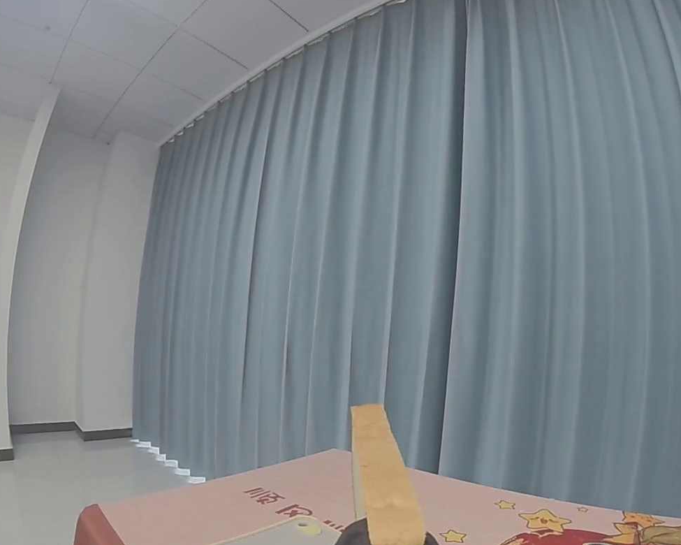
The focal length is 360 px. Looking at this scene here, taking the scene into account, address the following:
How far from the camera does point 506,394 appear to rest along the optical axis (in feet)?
3.42

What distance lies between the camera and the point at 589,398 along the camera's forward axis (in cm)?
87.7

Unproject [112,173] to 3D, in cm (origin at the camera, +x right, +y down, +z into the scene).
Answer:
(-221.6, -101.8, 331.0)

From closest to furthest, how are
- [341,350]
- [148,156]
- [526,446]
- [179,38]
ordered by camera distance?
[526,446], [341,350], [179,38], [148,156]

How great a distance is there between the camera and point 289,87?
2264 millimetres

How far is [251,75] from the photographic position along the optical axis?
8.534ft

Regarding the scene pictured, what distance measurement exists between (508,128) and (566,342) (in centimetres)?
80.9

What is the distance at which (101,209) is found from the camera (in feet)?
10.52

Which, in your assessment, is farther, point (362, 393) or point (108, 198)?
point (108, 198)

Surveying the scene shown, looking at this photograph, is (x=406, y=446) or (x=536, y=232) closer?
(x=536, y=232)

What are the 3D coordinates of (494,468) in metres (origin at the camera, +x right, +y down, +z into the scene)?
(0.499, 0.636, 1.006)

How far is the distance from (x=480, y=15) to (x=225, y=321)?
6.899ft

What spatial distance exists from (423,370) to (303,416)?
71.1cm

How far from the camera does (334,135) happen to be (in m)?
1.85

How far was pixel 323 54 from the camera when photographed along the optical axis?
83.31 inches

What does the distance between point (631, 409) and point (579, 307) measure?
1.136ft

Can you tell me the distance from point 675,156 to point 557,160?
39.1cm

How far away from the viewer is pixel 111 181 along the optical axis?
3296mm

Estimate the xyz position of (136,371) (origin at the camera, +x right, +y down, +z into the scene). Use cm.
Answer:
(-193.3, 85.1, 312.7)

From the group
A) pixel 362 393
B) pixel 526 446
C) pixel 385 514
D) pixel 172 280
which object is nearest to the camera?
pixel 385 514

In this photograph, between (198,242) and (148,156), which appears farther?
(148,156)

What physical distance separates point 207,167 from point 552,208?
2.48 m

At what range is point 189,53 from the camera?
7.809 ft
